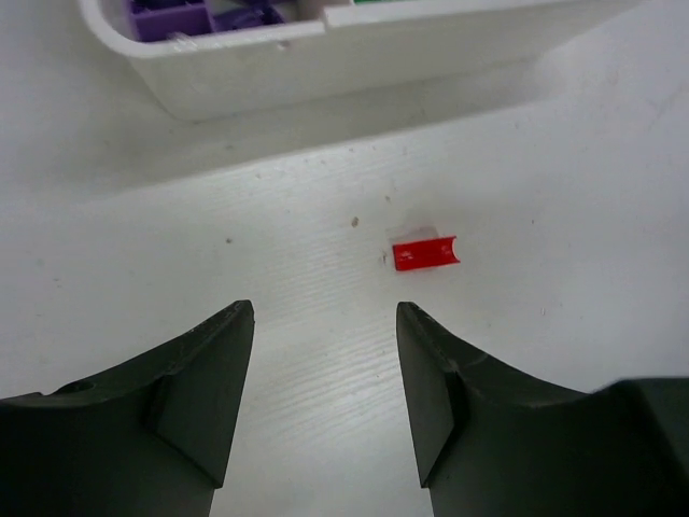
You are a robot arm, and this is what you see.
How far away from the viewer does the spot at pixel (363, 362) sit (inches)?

About 9.5 in from the camera.

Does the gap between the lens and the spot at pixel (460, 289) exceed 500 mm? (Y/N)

N

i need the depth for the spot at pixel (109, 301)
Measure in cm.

About 20.3 cm.

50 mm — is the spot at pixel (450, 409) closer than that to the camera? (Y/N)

N

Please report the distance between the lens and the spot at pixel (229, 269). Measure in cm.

It's about 22.0 cm away.

